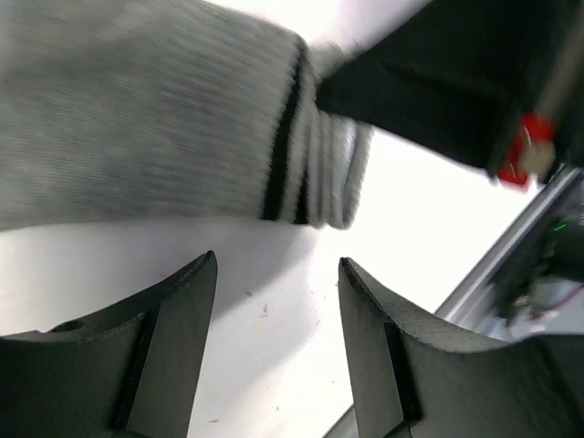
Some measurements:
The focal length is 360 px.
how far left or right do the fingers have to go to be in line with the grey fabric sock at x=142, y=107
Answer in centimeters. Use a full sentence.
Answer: The side offset from the fingertips to the grey fabric sock at x=142, y=107 works out to 4.8 cm left.
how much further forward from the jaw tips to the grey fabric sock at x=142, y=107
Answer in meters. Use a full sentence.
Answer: Only counting the approach direction, the grey fabric sock at x=142, y=107 is forward of the fingertip plane by 0.031 m.
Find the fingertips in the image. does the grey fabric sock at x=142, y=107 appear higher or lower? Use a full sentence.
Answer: The grey fabric sock at x=142, y=107 is higher in the image.
